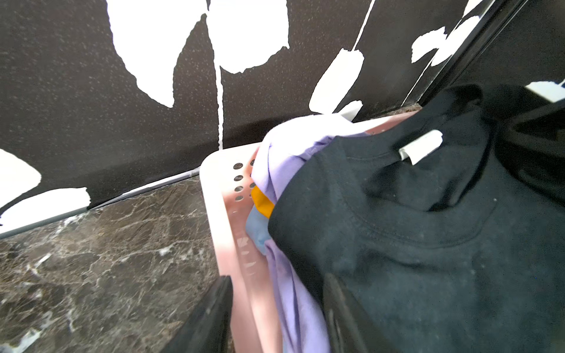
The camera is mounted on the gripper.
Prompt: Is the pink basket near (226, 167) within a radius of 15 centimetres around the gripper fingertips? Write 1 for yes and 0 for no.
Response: 1

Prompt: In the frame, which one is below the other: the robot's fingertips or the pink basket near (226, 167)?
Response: the robot's fingertips

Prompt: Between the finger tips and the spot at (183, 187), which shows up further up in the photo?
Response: the spot at (183, 187)

